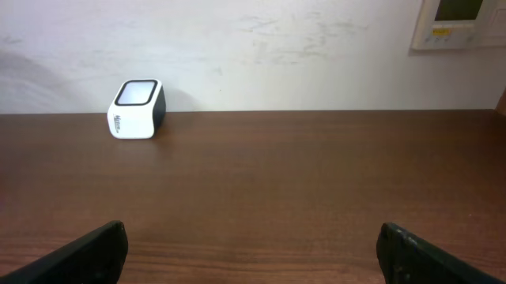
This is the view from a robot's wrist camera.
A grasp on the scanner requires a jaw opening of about 11.6 cm.
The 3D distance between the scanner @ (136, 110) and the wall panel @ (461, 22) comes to 67.6 cm.
